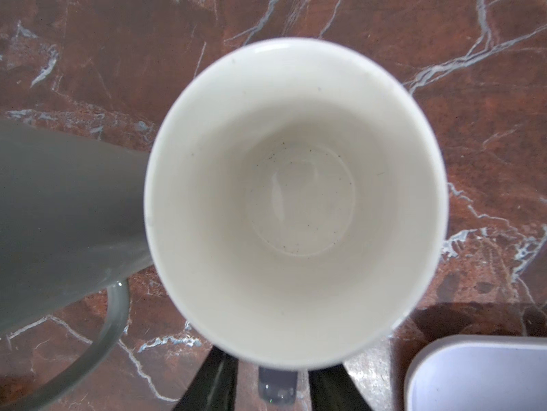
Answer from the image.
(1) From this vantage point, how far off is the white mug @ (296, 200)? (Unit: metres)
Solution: roughly 0.144 metres
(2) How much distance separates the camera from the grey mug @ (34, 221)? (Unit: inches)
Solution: roughly 2.9 inches
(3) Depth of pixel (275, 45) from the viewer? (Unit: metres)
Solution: roughly 0.063 metres
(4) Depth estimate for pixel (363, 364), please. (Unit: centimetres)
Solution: roughly 14.9 centimetres
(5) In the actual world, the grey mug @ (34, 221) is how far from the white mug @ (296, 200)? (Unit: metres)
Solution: roughly 0.115 metres
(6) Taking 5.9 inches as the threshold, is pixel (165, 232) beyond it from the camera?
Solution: no
